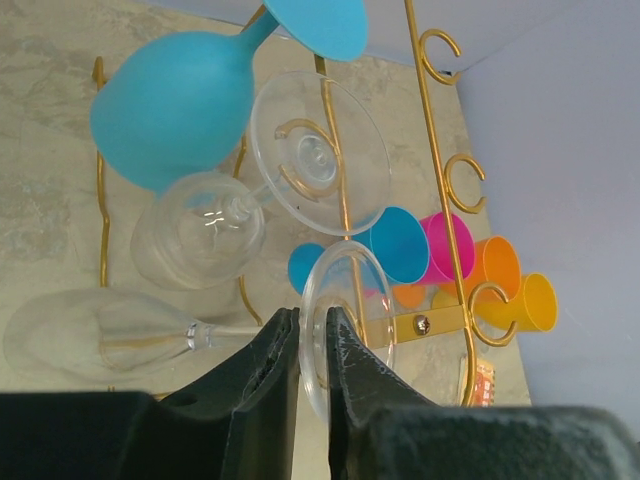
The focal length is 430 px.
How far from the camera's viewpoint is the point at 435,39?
734mm

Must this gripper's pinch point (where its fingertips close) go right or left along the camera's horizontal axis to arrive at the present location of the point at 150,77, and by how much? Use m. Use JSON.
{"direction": "left", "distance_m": 0.087}

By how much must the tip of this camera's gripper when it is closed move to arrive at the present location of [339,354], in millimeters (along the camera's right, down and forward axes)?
(7, 0, -50)

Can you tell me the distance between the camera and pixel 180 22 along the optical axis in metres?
0.540

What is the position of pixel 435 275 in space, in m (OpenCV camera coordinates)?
(0.130, 0.040, 0.479)

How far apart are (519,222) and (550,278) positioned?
4.73 inches

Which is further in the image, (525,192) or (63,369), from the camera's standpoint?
(525,192)

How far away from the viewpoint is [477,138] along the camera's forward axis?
883 millimetres

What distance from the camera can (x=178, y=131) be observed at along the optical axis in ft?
0.789

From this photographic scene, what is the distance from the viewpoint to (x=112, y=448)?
0.032 m

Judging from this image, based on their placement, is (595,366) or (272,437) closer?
(272,437)

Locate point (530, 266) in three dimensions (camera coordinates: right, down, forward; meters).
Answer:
(0.405, 0.051, 0.810)

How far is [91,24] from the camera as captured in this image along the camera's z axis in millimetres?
475

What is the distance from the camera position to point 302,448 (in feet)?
1.677

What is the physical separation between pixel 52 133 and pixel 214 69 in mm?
293

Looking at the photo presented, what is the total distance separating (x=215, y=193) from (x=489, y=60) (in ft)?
2.616

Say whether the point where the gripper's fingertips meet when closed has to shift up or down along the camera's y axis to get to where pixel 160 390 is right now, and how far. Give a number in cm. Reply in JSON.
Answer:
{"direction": "down", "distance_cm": 12.6}

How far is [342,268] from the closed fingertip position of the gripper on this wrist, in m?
0.021

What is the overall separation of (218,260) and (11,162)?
28.8 centimetres

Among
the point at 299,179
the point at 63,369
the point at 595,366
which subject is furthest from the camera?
the point at 595,366

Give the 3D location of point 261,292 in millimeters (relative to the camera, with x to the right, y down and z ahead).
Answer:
(-70, 64, 524)

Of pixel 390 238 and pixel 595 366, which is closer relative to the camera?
pixel 390 238

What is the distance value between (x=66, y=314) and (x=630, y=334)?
2.631ft

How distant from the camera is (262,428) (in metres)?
0.071

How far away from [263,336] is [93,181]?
0.403 meters

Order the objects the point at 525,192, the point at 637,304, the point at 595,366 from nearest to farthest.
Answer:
1. the point at 637,304
2. the point at 595,366
3. the point at 525,192

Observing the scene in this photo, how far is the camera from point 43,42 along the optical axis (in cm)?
44.4
